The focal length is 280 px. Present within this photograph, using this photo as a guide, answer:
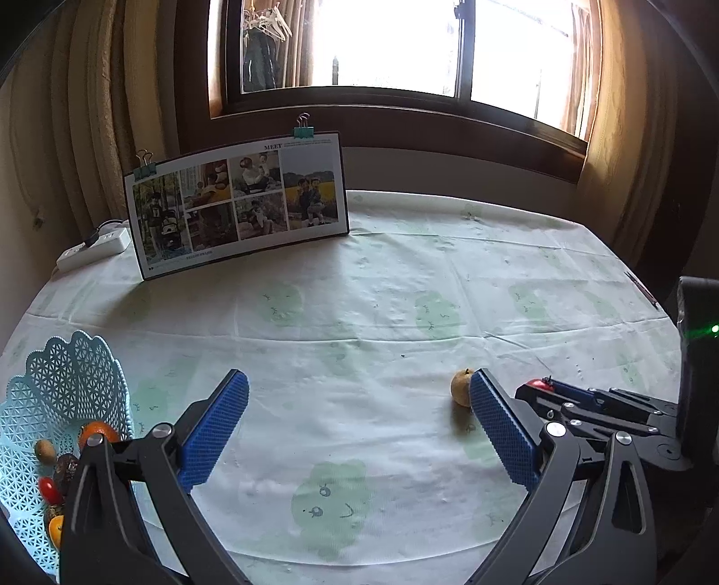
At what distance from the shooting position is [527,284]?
1.004 ft

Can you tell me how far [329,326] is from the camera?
24.6 cm

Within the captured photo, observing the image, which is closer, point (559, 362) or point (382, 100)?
point (559, 362)

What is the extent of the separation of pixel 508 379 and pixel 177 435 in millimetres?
233

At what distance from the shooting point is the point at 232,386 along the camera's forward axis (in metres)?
0.097

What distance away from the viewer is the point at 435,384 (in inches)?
7.99

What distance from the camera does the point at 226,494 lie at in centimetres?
12.8

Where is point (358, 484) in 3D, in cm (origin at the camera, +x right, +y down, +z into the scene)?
(0.1, 11.6, 14.3)

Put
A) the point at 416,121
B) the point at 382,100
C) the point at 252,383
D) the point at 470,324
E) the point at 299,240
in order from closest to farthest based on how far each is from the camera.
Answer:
the point at 252,383 → the point at 470,324 → the point at 299,240 → the point at 416,121 → the point at 382,100

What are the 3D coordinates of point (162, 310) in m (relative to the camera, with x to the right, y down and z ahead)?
(-0.213, 0.016, 0.250)

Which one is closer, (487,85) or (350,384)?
(350,384)

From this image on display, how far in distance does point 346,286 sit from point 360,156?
0.505 m

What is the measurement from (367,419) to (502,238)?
1.181 ft

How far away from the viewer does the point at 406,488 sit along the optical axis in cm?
14.0

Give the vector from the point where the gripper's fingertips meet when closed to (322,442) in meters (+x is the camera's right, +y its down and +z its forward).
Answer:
(-0.022, 0.062, 0.034)

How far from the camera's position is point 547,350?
22.5 centimetres

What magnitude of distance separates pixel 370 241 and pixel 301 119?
19.0 cm

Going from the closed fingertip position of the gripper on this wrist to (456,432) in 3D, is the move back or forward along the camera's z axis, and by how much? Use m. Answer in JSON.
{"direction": "forward", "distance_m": 0.040}

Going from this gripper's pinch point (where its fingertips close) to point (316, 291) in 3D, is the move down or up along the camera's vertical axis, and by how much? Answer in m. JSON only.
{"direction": "up", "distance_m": 0.039}

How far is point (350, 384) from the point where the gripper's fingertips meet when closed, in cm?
7.8

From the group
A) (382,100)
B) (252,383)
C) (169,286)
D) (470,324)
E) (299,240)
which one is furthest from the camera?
(382,100)

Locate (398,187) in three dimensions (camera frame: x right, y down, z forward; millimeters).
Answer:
(113, -290, 702)

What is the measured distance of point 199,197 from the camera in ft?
0.936

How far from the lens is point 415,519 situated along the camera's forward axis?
0.124 m

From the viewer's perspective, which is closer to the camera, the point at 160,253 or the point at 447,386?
the point at 447,386

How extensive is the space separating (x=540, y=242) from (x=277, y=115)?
0.669 meters

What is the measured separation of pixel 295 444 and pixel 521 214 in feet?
1.759
